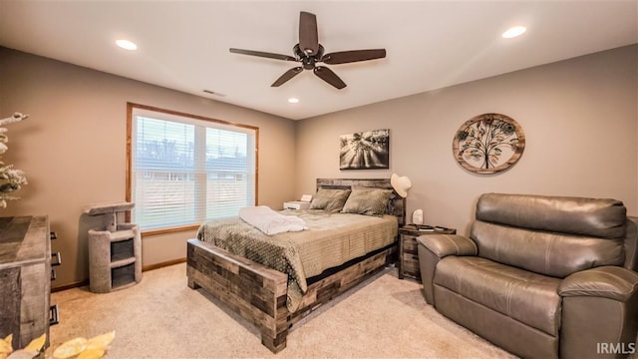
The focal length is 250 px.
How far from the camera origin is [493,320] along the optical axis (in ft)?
6.10

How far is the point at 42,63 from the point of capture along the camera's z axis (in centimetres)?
263

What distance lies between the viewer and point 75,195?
2.82 meters

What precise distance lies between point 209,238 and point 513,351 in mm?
2867

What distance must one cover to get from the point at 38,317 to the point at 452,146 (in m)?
3.86

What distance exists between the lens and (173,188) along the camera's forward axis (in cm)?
363

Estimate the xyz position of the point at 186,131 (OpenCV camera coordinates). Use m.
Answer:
(-2.01, -0.74, 3.74)

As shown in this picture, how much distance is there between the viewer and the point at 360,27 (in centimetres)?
205

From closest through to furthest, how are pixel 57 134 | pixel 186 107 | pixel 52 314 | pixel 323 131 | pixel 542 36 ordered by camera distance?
pixel 52 314, pixel 542 36, pixel 57 134, pixel 186 107, pixel 323 131

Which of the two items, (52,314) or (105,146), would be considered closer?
(52,314)

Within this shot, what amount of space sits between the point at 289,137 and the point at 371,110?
1.89 metres

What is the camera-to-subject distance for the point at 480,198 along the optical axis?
271cm

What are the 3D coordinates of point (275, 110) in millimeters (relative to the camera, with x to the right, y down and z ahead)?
(-808, -1291, 4570)

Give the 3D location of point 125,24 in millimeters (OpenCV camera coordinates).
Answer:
(-1612, -1289, 2039)

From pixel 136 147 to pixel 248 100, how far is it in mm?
1712

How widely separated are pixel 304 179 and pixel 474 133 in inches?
124

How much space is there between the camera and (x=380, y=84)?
329cm

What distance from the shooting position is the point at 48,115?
105 inches

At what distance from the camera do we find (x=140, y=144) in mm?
3307

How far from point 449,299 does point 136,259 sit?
3.40m

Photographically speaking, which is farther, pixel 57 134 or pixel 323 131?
pixel 323 131

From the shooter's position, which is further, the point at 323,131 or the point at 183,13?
the point at 323,131

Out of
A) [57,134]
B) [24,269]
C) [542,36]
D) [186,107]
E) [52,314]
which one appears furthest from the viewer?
[186,107]
